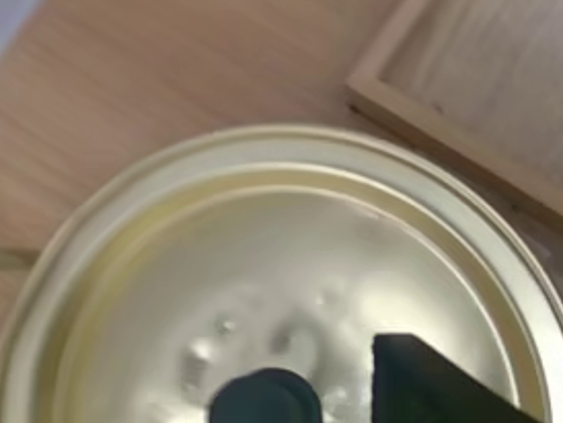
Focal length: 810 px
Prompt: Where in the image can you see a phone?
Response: I can't see the phone here.

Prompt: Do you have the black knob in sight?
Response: yes

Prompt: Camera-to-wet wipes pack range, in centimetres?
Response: I can't answer that: there isn't a wet wipes pack in the photo.

